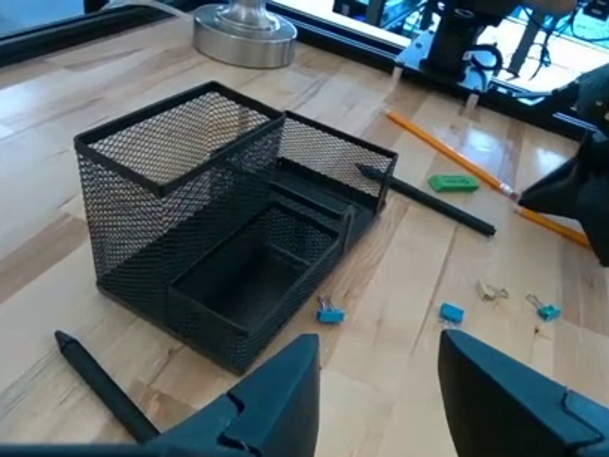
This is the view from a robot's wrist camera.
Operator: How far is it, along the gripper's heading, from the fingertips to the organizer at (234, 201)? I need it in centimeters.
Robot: About 18.0cm
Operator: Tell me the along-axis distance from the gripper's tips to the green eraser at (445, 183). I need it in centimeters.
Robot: About 35.9cm
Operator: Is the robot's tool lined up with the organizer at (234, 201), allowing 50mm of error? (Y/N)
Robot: N
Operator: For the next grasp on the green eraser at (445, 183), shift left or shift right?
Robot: Right
